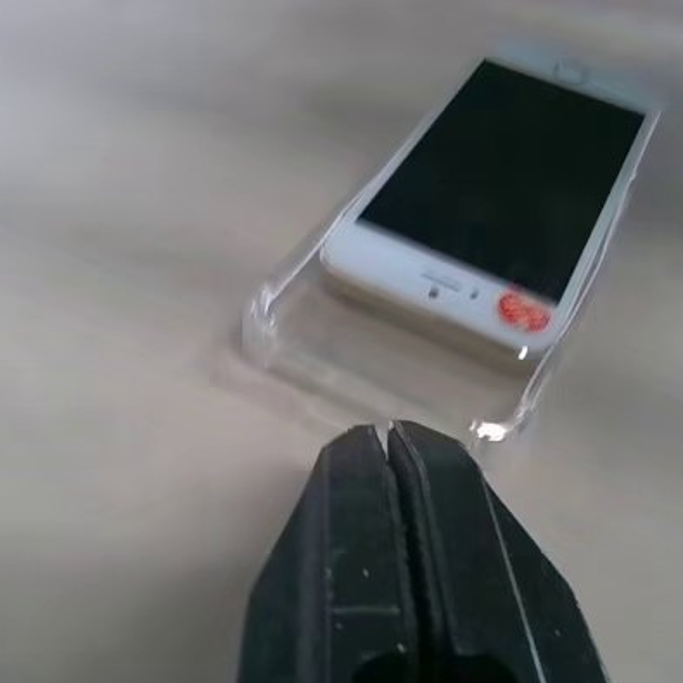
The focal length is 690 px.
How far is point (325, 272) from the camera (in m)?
0.150
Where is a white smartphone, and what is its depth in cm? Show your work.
Pixel: (483, 225)
Edge pixels: (402, 147), (607, 239)
Apparent size = √((607 - 402)² + (239 - 147)²) = 225 px
Actual size ≈ 5.6 cm
Distance = focal length · actual size / apparent size = 690 · 5.6 / 225 = 17.2 cm
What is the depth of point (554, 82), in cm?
21.0
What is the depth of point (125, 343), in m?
0.132
